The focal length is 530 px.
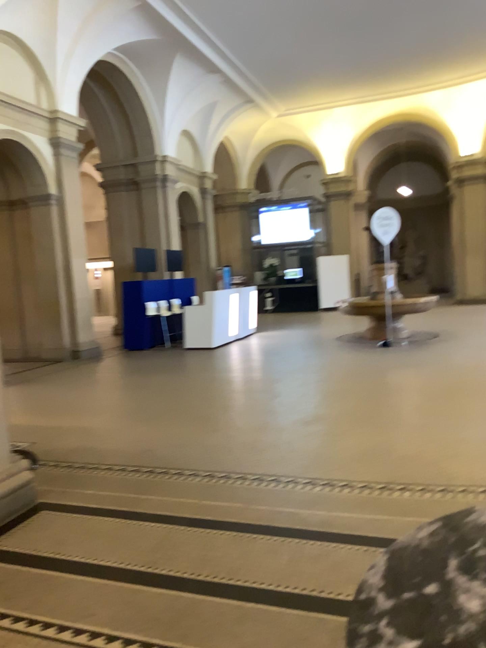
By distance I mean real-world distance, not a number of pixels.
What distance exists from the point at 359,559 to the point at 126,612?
3.69 feet

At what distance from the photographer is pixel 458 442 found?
411cm

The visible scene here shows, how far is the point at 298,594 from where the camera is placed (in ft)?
7.74

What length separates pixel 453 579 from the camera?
1.81 ft

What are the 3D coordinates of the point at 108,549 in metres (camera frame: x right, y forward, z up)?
(-0.72, 2.88, -1.25)

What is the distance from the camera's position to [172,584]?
250 cm

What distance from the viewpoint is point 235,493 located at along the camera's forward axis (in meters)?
3.53

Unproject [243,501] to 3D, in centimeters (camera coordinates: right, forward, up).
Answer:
(1, 341, -118)

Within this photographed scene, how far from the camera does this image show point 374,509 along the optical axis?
314 centimetres

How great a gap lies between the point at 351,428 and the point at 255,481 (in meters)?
1.33

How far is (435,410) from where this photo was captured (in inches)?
195

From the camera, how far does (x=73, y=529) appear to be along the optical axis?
10.4ft

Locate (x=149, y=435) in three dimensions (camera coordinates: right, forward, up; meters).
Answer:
(-0.84, 4.82, -1.07)

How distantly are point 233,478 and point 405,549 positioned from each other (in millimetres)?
3313

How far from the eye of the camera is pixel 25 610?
2.38m
